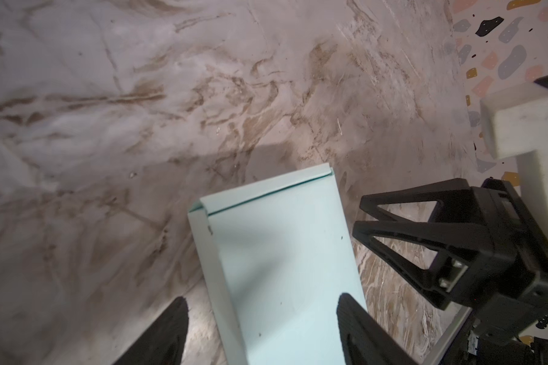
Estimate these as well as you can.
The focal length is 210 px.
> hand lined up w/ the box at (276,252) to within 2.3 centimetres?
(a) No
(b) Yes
(b)
